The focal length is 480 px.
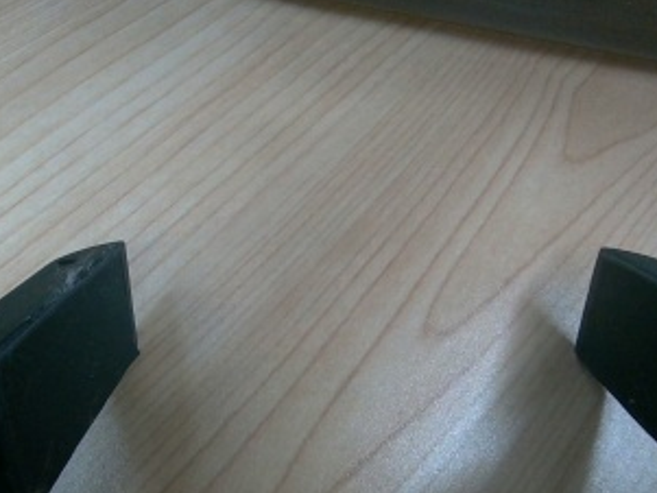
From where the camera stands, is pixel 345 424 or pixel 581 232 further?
pixel 581 232

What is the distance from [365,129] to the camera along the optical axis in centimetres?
12.1

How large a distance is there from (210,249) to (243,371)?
0.03m

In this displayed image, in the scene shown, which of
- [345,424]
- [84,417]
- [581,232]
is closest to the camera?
[84,417]

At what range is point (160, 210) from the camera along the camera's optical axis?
0.11m

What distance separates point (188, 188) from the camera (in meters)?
0.11

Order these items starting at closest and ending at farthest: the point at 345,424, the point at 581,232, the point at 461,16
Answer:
the point at 345,424 → the point at 581,232 → the point at 461,16

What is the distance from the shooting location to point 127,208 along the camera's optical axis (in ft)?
0.36

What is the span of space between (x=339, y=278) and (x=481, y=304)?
31mm

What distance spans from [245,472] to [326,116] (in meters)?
0.09

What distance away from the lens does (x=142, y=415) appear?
0.294 feet

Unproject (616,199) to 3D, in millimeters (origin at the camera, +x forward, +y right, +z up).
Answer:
(115, 69, 11)

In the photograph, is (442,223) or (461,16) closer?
(442,223)

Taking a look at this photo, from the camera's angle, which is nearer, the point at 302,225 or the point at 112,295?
the point at 112,295

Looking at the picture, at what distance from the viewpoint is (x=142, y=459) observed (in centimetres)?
8.6

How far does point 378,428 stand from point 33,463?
0.187 feet

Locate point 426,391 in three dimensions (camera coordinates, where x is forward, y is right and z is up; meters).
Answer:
(0.094, 0.019, -0.029)

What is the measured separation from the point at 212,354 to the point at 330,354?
24mm

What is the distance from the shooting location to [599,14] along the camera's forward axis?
0.14 m

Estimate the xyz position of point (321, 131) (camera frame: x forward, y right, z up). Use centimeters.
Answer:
(12.0, -0.2, 2.9)

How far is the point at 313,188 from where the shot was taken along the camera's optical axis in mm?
113

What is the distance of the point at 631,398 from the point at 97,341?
0.09 m

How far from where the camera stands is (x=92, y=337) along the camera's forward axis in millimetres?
72
